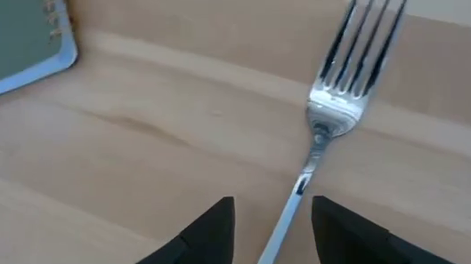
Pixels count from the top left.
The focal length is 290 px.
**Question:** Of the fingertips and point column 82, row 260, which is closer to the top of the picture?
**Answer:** the fingertips

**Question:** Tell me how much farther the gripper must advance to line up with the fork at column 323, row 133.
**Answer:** about 2.8 cm

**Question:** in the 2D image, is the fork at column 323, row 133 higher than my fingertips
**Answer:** yes

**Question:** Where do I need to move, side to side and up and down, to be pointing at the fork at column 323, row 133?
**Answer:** right: 2.1 cm and up: 2.2 cm

